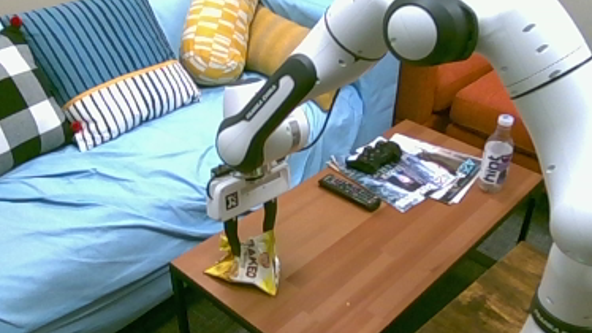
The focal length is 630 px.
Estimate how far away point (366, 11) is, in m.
0.879
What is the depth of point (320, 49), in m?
0.940
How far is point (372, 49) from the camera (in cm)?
91.7
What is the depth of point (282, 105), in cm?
97.6
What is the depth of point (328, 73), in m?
0.947
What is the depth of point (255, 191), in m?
1.243
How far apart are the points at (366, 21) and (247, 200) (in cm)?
47.4
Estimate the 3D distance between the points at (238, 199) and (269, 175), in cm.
9.2
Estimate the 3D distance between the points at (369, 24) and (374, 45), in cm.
3.5
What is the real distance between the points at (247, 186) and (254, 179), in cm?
2.1
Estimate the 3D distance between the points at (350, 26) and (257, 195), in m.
0.455
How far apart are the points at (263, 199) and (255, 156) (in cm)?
23.5
